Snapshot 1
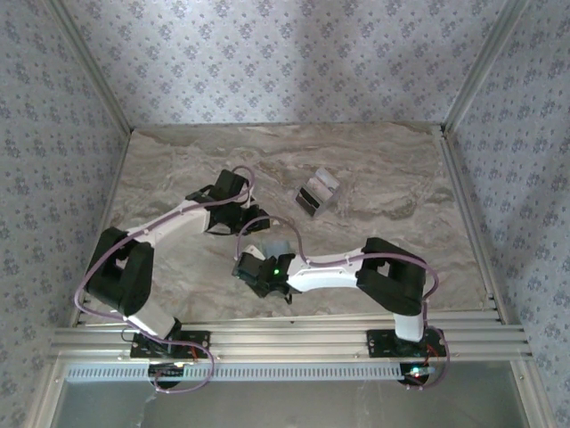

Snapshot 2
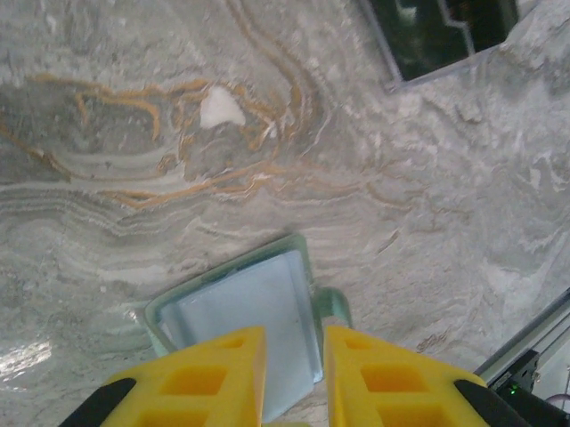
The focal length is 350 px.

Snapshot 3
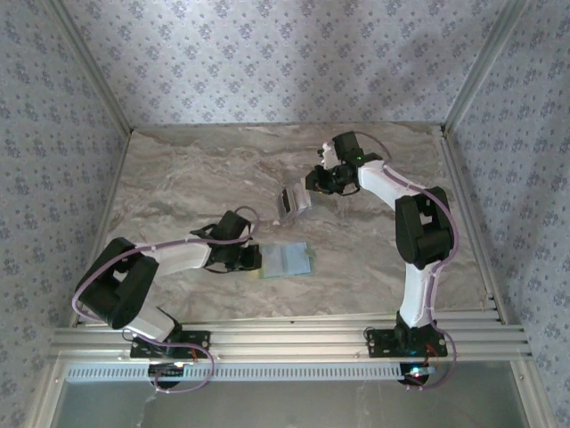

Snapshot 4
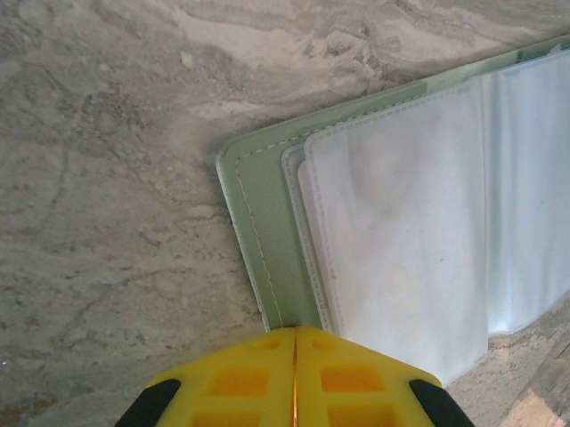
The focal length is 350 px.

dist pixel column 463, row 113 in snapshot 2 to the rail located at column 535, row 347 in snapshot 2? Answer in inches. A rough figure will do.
15 inches
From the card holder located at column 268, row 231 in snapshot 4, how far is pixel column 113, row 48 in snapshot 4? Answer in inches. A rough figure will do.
2 inches
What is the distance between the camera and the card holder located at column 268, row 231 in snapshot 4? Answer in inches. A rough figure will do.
3 inches
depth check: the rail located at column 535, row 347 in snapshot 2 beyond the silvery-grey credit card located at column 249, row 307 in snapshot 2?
Yes
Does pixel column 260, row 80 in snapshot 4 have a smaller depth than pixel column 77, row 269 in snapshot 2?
Yes
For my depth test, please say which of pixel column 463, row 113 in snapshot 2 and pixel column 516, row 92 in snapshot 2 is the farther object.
Pixel column 516, row 92 in snapshot 2
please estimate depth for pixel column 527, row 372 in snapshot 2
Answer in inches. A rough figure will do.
18 inches
